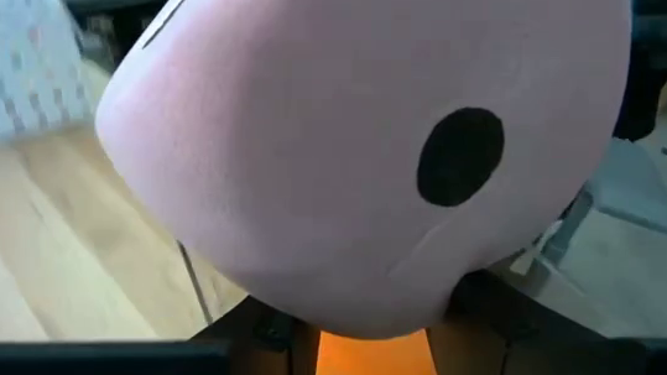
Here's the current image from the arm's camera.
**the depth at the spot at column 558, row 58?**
66 mm

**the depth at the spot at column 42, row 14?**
349 mm

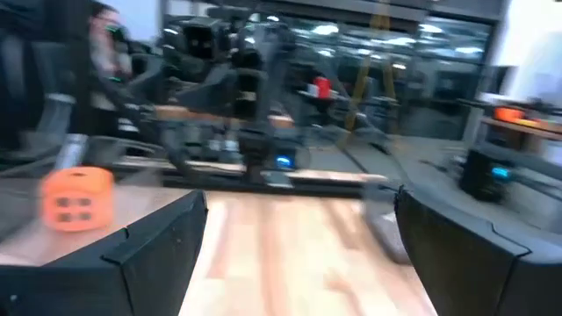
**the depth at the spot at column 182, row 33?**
356 mm

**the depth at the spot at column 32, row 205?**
490 mm

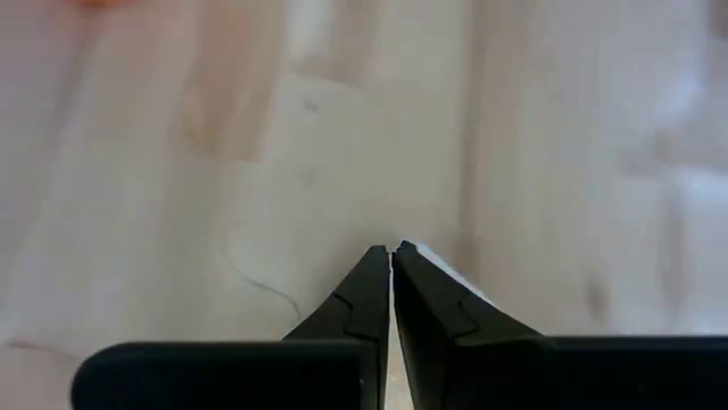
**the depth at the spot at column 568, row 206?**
187 mm

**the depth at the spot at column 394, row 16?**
196 mm

